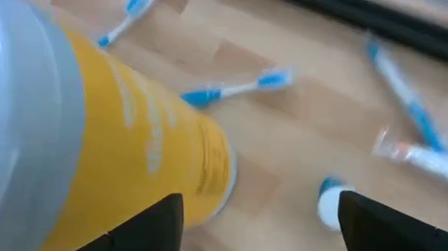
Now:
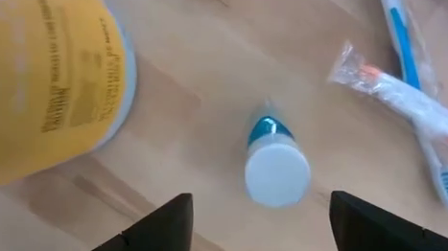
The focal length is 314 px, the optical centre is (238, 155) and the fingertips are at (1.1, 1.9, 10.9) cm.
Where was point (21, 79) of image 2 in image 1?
[191, 161]
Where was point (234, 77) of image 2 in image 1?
[304, 159]
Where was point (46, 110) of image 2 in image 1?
[198, 181]
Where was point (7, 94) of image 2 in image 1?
[181, 170]
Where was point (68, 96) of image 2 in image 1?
[207, 175]
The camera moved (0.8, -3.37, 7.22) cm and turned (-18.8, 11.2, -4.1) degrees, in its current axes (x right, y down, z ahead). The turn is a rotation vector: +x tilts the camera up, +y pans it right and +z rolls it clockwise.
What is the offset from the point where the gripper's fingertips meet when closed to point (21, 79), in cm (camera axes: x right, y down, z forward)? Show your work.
Match in image 1: (191, 161)
Lens distortion: small
With the camera's turn undone = (191, 161) rotated by (18.8, -11.2, 4.1) degrees = (124, 46)
Disparity in x = 124 - 21 = 103 px
Pixels from centre = 124 - 238 = -114 px
Depth = (focal length * move right - pixels from centre * move ahead) / disparity = (314 * 0.8 - (-114) * 7.22) / 103 = (251.2 - (-823.08)) / 103 = 1074.28 / 103 = 10.4 cm
Right of the camera = (x - centre x) * depth / focal length = (21 - 238) * 10.4 / 314 = -7.2 cm
Down from the camera = (y - centre y) * depth / focal length = (79 - 155) * 10.4 / 314 = -2.5 cm
Offset = (right, down, depth) - fingertips = (-7.2, -2.5, 10.4) - (1.1, 1.9, 10.9) = (-8.3, -4.4, -0.5) cm
Between the fingers? no
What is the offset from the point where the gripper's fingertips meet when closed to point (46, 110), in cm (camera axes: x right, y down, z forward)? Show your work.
Match in image 1: (198, 181)
Lens distortion: small
With the camera's turn undone = (198, 181) rotated by (18.8, -11.2, 4.1) degrees = (132, 69)
Disparity in x = 132 - 46 = 86 px
Pixels from centre = 132 - 238 = -106 px
Depth = (focal length * move right - pixels from centre * move ahead) / disparity = (314 * 0.8 - (-106) * 7.22) / 86 = (251.2 - (-765.32)) / 86 = 1016.52 / 86 = 11.8 cm
Right of the camera = (x - centre x) * depth / focal length = (46 - 238) * 11.8 / 314 = -7.2 cm
Down from the camera = (y - centre y) * depth / focal length = (110 - 155) * 11.8 / 314 = -1.7 cm
Offset = (right, down, depth) - fingertips = (-7.2, -1.7, 11.8) - (1.1, 1.9, 10.9) = (-8.3, -3.6, 0.9) cm
Between the fingers? no
